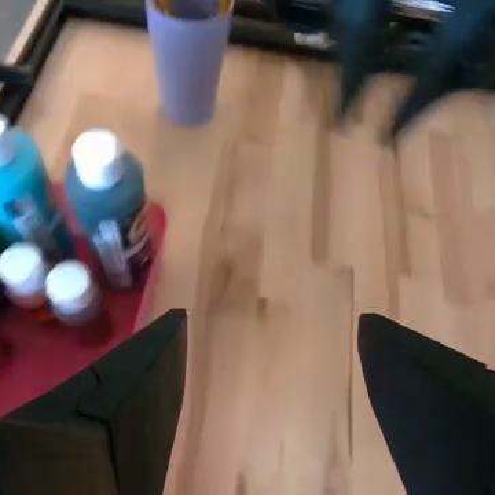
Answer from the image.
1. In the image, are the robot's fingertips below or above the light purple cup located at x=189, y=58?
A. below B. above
A. below
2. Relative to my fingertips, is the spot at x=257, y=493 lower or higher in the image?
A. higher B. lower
B. lower
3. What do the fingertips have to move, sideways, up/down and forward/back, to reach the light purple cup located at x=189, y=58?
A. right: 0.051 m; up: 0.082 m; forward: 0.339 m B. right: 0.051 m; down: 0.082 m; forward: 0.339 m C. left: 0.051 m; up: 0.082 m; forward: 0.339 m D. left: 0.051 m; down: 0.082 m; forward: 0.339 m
C. left: 0.051 m; up: 0.082 m; forward: 0.339 m
